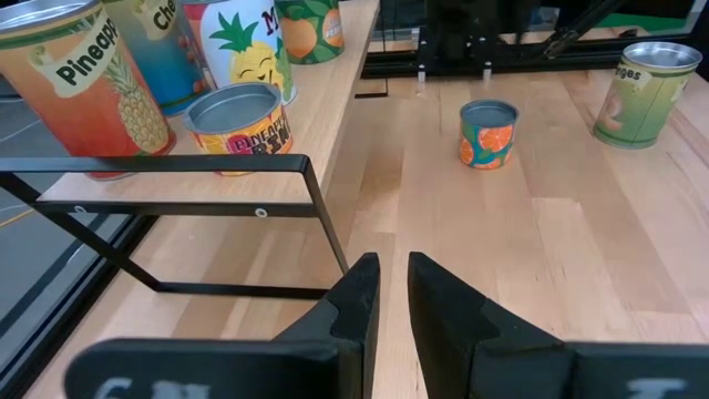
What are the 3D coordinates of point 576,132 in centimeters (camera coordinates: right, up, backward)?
(28.2, 9.2, -45.9)

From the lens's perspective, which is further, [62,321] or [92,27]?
[62,321]

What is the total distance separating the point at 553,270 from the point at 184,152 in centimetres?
32.2

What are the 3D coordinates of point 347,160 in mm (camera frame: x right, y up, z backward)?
(-14, 57, -473)

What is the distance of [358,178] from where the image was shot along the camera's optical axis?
442 mm

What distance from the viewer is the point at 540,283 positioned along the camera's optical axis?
1.019 ft

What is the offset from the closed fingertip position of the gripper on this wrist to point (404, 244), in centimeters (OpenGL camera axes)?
(3.7, -2.2, -25.1)

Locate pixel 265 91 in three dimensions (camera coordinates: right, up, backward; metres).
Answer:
(-0.064, 0.077, -0.245)

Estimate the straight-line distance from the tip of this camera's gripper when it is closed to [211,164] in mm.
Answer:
121

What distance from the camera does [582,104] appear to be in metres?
0.51

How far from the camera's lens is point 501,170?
1.389 feet

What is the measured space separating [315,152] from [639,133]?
1.336ft

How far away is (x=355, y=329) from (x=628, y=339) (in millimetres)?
301

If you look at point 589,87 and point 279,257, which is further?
point 589,87

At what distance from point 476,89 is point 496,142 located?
21.1 centimetres

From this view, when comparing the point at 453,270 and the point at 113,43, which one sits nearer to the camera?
the point at 113,43

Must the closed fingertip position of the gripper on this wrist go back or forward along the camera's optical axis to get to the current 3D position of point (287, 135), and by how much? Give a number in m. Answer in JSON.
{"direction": "forward", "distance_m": 0.133}

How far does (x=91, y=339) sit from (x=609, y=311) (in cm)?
44.7

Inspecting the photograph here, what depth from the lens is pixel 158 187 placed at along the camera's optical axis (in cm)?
23.3

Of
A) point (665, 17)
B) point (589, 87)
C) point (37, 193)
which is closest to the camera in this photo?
point (37, 193)

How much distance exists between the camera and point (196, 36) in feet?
0.82

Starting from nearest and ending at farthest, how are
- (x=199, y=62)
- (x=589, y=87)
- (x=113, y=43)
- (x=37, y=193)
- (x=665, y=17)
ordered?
(x=113, y=43), (x=37, y=193), (x=199, y=62), (x=589, y=87), (x=665, y=17)

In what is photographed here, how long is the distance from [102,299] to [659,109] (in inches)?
24.67

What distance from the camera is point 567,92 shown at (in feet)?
1.74

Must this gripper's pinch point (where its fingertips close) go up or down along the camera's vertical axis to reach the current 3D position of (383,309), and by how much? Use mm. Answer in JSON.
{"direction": "down", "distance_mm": 73}

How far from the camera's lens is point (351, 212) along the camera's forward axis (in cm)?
40.2

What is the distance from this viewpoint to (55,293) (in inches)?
13.82
